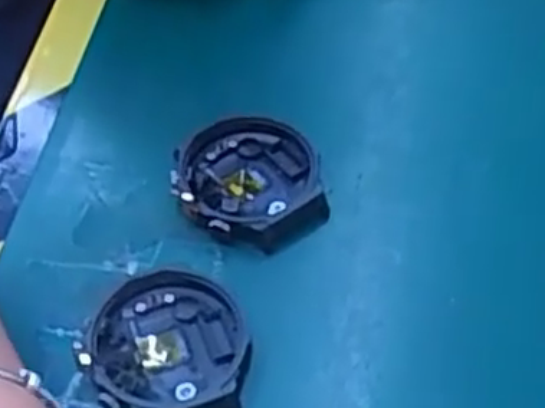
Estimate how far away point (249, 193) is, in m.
0.321
